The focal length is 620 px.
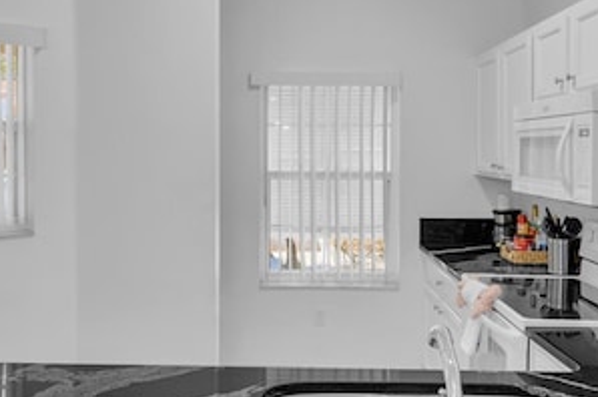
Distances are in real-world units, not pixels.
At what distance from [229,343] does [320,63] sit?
1921 millimetres

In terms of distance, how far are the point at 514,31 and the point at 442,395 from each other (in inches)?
127

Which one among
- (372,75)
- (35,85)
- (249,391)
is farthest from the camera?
(372,75)

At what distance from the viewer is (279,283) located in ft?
13.4

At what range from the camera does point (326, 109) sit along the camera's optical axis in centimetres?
406

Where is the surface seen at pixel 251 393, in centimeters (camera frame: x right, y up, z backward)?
(-11, -45, -148)

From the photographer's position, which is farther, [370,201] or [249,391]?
[370,201]

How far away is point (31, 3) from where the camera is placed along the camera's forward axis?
2813 mm

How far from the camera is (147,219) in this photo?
9.80ft

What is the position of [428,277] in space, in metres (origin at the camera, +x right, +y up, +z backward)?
(0.78, -0.47, -3.81)

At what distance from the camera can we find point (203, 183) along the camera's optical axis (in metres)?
2.98

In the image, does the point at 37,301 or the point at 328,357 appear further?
the point at 328,357

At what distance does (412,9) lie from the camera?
13.1 ft

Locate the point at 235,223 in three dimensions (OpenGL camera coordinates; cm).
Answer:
(-42, -16, -408)

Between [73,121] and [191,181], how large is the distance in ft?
2.08

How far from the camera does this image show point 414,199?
4060mm

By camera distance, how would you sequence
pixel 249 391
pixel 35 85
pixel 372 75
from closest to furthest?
pixel 249 391 → pixel 35 85 → pixel 372 75

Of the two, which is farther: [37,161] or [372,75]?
[372,75]

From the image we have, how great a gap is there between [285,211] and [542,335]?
2.21 metres

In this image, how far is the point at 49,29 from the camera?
113 inches

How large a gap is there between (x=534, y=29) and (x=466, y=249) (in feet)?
4.71

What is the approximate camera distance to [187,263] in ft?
9.86

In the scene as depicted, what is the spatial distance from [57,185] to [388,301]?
7.21ft
